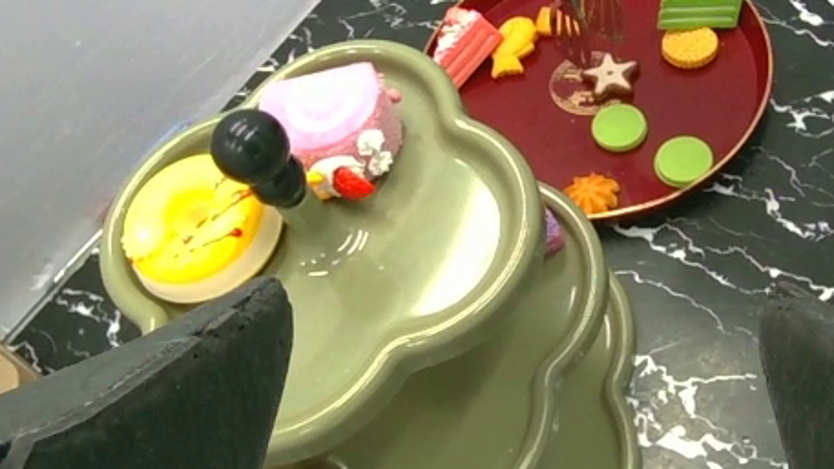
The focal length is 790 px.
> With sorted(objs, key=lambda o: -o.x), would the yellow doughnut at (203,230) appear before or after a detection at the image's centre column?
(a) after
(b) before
a
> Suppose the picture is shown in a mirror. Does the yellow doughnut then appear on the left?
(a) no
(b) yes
a
